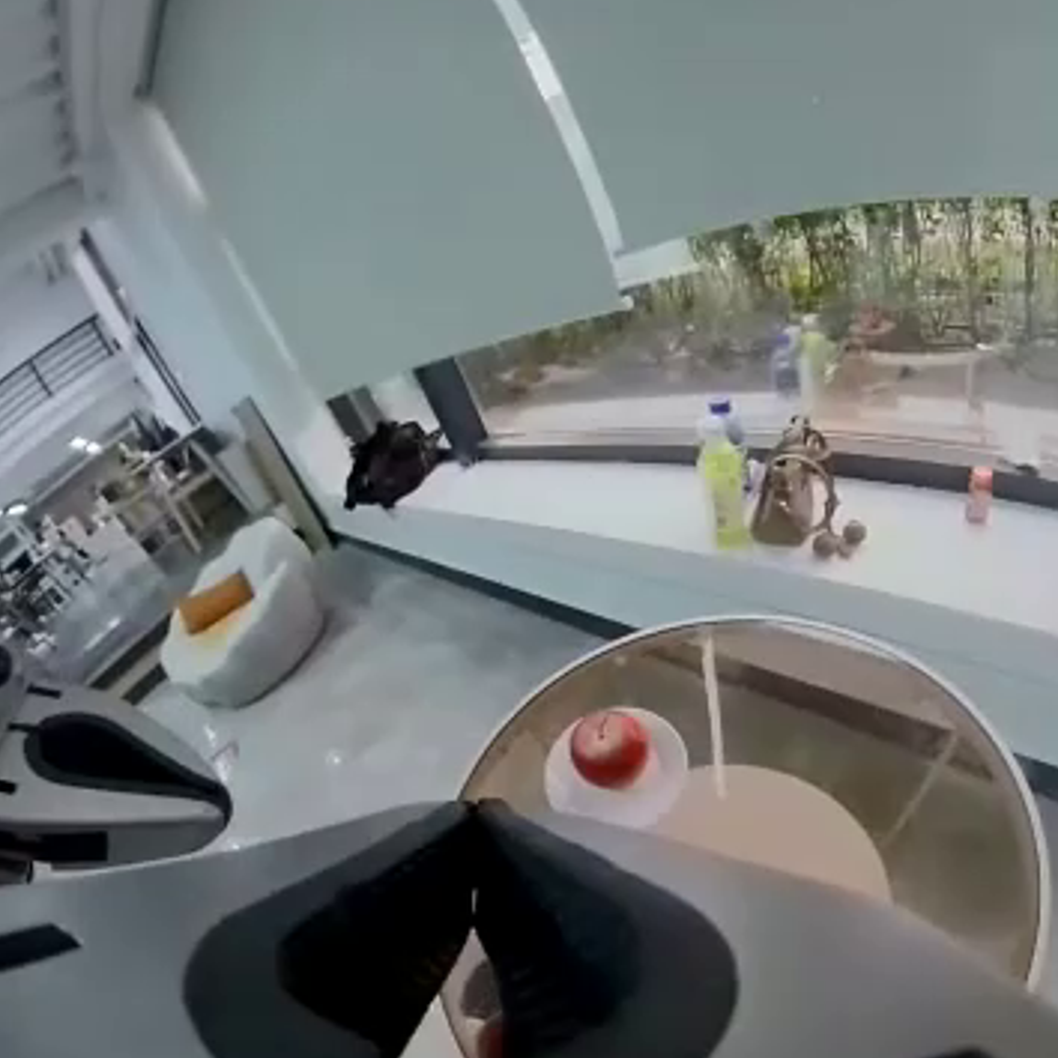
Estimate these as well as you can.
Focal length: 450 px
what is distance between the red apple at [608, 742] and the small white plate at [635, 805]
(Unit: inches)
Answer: Roughly 3.2 in.
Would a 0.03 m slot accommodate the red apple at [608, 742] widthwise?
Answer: No.
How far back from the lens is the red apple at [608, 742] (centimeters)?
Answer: Close to 44.4 cm.
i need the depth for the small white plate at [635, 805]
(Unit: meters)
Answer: Roughly 0.441 m.
